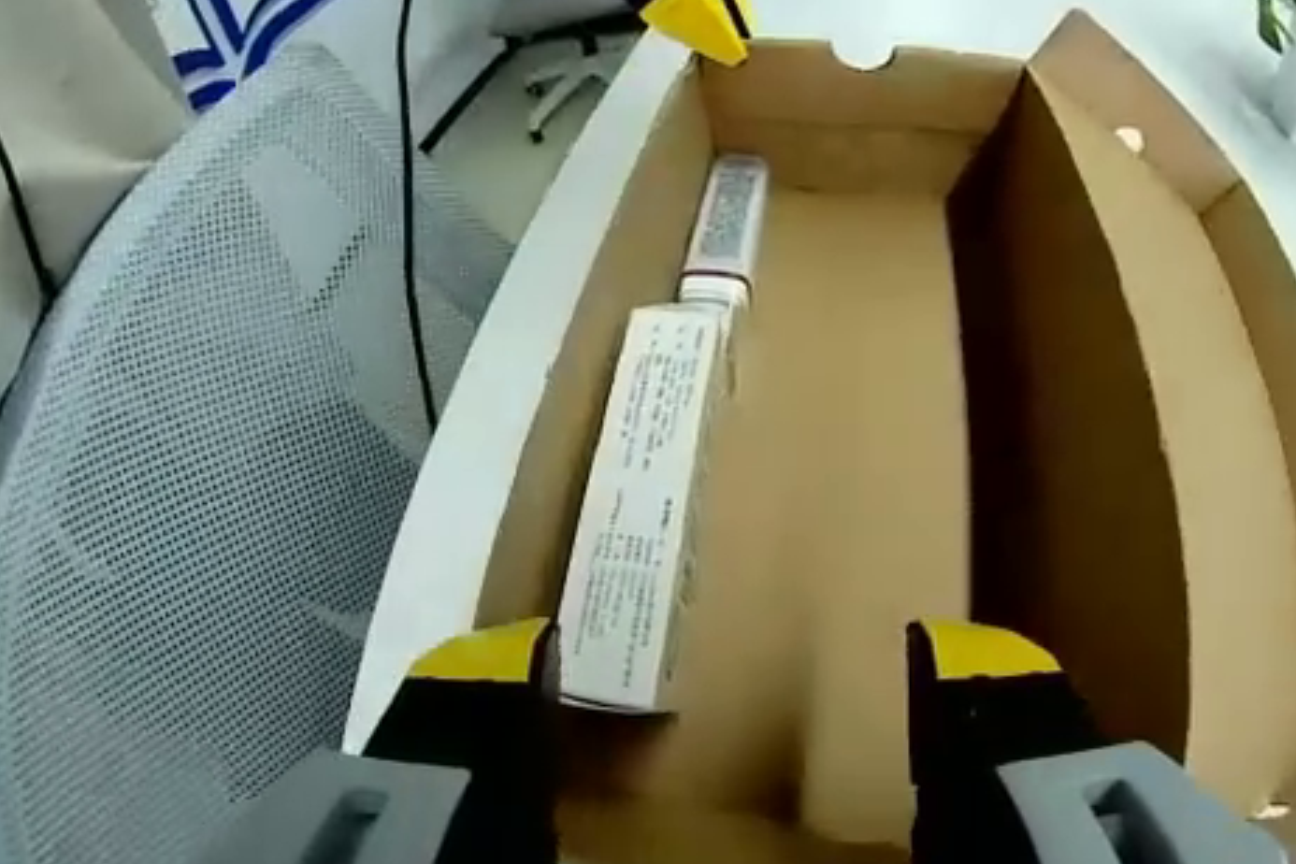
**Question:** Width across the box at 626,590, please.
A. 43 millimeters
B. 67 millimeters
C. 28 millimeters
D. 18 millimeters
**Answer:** C

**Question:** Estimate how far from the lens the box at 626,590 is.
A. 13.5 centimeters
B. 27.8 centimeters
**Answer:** A

